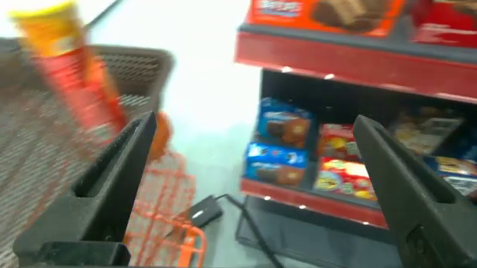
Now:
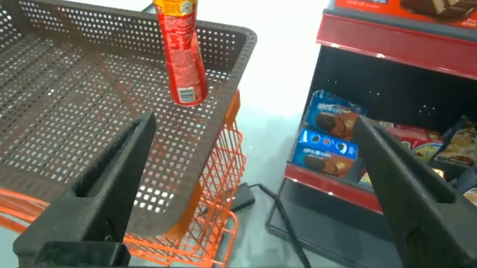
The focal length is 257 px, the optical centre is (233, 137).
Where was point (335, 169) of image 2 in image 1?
[288, 179]
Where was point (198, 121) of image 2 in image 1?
hidden
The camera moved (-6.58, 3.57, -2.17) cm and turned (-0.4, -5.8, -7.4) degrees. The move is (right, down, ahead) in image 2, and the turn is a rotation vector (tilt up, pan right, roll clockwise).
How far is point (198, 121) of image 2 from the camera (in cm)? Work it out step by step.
In image 1: hidden, so can't triangulate
Depth by eye ≈ 40.8 cm
